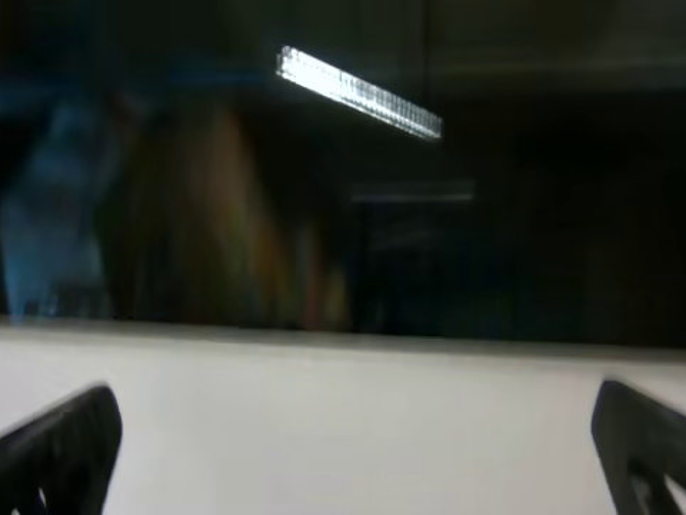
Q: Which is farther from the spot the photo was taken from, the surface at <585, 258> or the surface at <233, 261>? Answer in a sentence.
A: Comparing how far the surface at <585, 258> and the surface at <233, 261> are from the camera, the farther is the surface at <233, 261>.
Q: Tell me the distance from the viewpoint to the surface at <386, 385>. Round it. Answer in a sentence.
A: From where the picture was taken, the surface at <386, 385> is about 65 cm away.
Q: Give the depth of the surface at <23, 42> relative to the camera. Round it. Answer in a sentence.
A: Judging by eye, the surface at <23, 42> is 102 cm from the camera.
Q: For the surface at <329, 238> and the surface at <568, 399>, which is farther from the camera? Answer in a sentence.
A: Comparing how far the surface at <329, 238> and the surface at <568, 399> are from the camera, the farther is the surface at <329, 238>.
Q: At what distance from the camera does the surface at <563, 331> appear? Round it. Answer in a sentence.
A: From the viewpoint of this photo, the surface at <563, 331> is 67 cm away.
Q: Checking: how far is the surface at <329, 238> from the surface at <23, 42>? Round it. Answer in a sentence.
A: A straight line from the surface at <329, 238> to the surface at <23, 42> would be 84 cm long.
